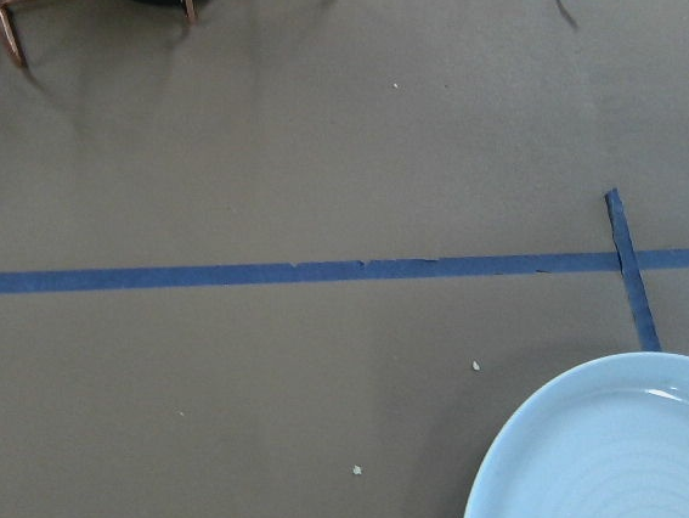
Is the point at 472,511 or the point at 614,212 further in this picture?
the point at 614,212

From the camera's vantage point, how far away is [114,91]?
10.88 inches

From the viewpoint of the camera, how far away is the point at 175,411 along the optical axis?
22.9 centimetres

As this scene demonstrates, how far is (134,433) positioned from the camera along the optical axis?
224 millimetres

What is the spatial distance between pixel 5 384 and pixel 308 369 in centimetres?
12.2

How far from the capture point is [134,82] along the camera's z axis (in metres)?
0.280

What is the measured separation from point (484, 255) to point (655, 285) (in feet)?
0.286

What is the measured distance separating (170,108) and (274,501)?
18.8 cm

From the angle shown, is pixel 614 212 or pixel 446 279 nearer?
pixel 446 279

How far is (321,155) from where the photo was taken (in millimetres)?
280

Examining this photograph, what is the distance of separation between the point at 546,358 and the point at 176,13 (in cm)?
25.4

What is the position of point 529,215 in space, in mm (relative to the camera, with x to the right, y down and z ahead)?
(92, -22, 285)

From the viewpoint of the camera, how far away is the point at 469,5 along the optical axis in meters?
0.329

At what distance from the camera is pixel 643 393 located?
0.825ft

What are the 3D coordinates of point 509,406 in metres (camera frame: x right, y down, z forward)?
(0.073, 0.065, 0.250)

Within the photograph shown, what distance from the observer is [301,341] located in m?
0.247

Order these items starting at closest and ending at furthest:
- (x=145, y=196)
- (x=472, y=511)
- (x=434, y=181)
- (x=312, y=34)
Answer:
(x=472, y=511)
(x=145, y=196)
(x=434, y=181)
(x=312, y=34)

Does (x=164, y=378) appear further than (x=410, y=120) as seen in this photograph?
No

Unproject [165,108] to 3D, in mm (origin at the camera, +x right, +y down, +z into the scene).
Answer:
(-88, -74, 277)

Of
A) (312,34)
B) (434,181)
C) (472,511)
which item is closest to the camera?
(472,511)

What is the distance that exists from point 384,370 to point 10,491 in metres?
0.155

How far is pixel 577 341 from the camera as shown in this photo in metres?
0.266

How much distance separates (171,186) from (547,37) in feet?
0.747
